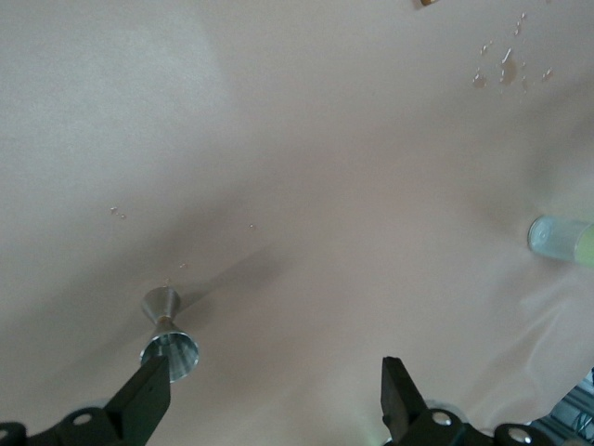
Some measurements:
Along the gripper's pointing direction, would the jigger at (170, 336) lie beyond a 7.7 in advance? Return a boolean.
False

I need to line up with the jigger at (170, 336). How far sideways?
0.103 m left

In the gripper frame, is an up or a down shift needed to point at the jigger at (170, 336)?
Down

